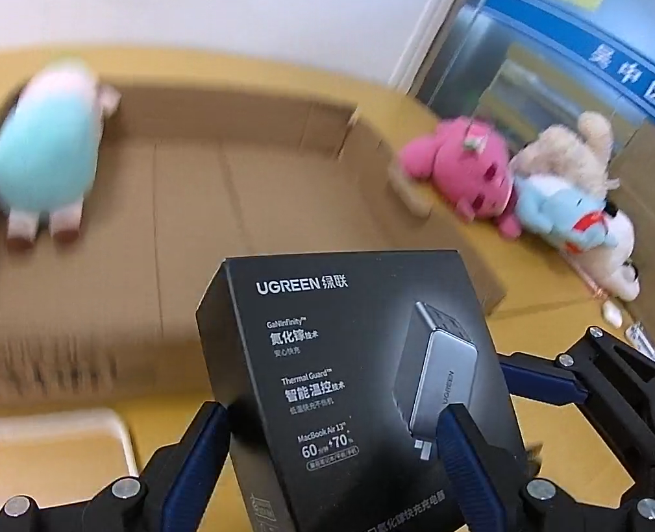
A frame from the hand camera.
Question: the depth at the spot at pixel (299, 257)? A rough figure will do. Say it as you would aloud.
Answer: Twelve centimetres

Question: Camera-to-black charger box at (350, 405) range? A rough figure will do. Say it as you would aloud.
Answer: Eleven centimetres

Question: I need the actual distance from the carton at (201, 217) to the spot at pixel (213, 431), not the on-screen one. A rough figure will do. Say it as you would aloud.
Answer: Thirty centimetres

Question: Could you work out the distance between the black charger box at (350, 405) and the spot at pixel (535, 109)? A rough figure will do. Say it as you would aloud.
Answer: Ninety-six centimetres

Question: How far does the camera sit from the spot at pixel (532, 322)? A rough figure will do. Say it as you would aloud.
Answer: Forty-six centimetres

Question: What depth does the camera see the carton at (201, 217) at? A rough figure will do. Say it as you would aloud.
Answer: Thirty-seven centimetres

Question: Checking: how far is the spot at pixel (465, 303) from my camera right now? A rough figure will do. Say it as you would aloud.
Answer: Fifteen centimetres

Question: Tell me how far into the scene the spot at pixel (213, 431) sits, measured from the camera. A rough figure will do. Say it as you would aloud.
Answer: Ten centimetres

